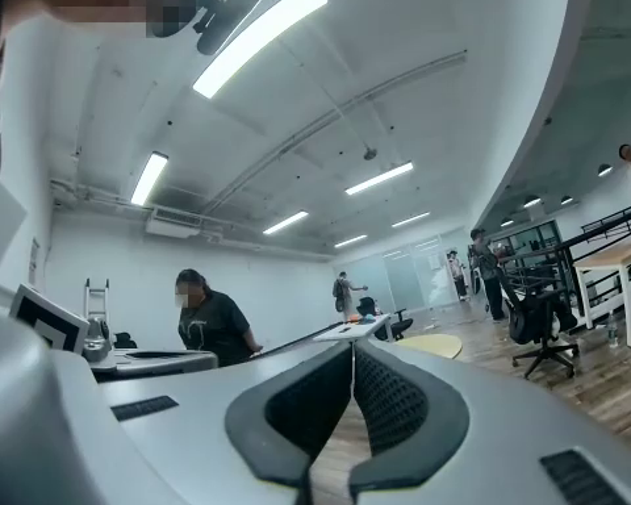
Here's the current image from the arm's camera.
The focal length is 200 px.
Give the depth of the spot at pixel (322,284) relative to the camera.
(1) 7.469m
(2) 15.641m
(1)
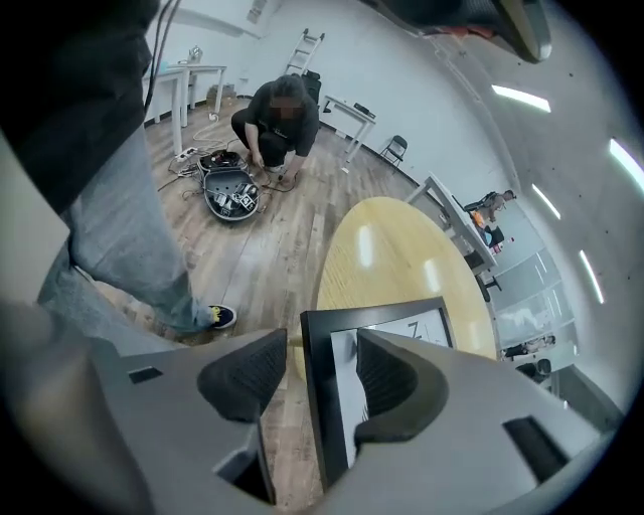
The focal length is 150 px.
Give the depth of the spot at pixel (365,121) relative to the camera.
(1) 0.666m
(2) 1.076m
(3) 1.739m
(3)
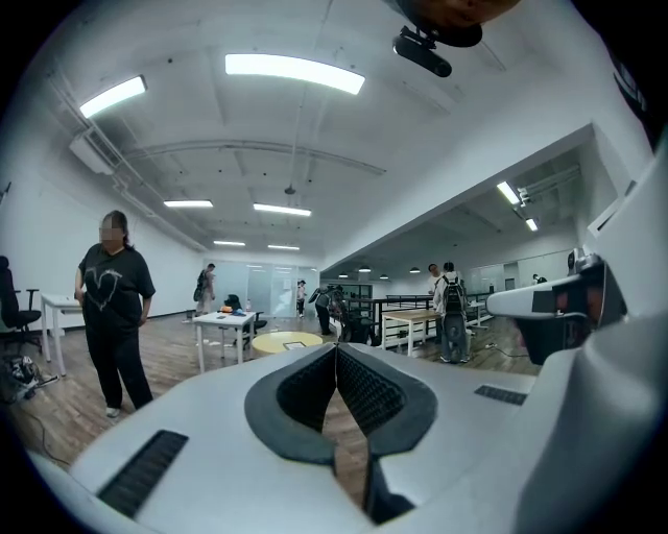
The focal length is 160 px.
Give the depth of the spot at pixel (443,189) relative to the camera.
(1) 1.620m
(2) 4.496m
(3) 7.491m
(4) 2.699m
(1)
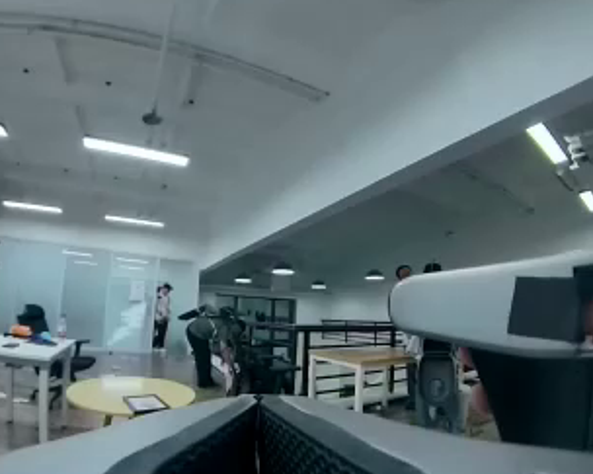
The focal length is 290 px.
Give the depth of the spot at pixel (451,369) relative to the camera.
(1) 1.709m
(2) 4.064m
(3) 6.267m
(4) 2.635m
(4)
